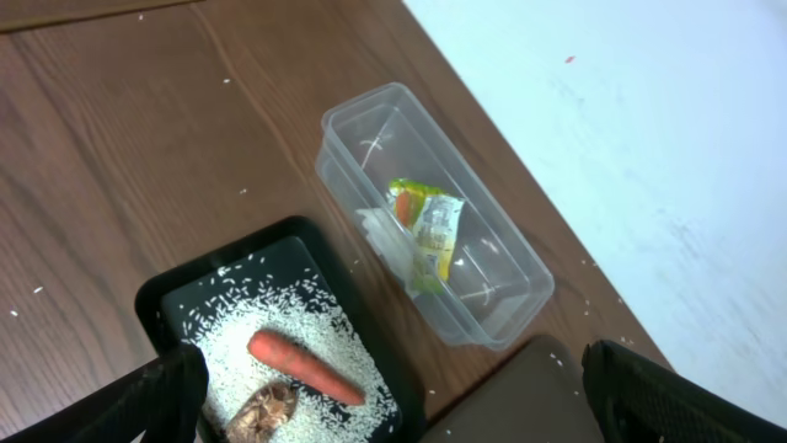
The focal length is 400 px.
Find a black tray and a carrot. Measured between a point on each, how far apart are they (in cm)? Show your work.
Black tray: at (293, 240), depth ~ 46.7 cm
Carrot: at (277, 352), depth ~ 39.2 cm
Gap in the image plane ~ 10.7 cm
Depth gap = 46.7 - 39.2 = 7.5 cm
Distance = sqrt(gap in the image plane**2 + depth gap**2) = sqrt(10.7**2 + 7.5**2) = 13.1 cm
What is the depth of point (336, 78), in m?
0.589
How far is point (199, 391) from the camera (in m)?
0.093
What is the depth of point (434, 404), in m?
0.469
